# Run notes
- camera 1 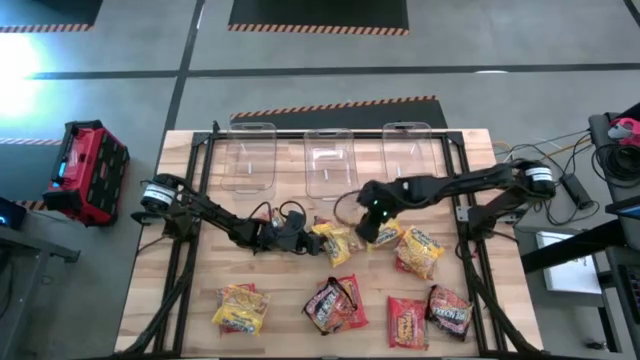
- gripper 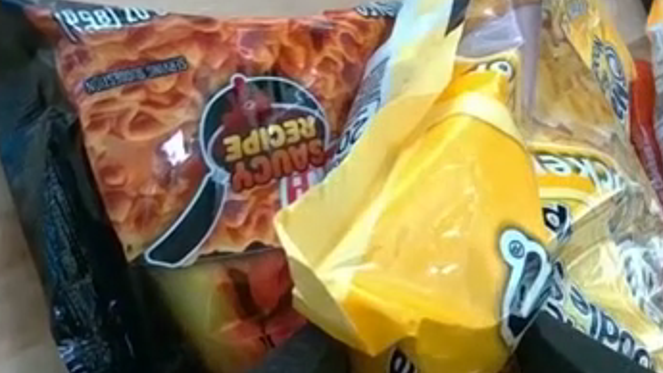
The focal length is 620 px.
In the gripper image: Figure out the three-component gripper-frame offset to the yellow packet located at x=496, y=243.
right by 0.008 m; up by 0.022 m; back by 0.010 m

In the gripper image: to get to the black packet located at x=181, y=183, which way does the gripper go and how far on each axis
left by 0.042 m; up by 0.027 m; forward by 0.002 m

